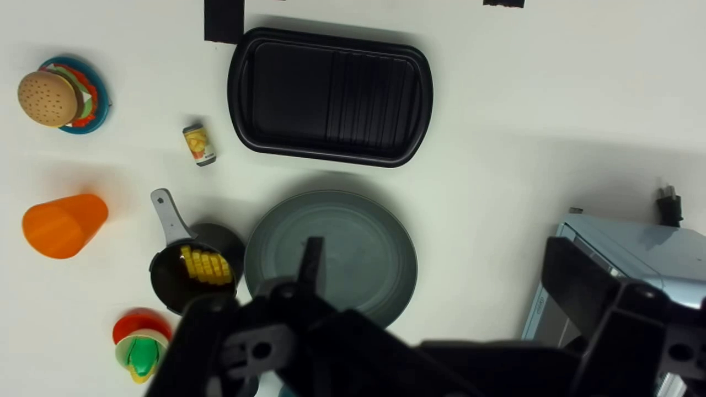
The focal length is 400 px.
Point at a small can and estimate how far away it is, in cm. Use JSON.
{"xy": [198, 144], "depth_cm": 53.1}
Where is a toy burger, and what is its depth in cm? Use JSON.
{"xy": [50, 99], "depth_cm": 47.8}
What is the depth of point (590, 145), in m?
0.54
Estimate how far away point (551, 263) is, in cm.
15.3
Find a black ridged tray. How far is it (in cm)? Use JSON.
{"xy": [331, 99], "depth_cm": 52.8}
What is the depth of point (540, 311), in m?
0.60
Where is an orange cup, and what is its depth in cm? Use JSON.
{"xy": [63, 225], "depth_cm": 57.6}
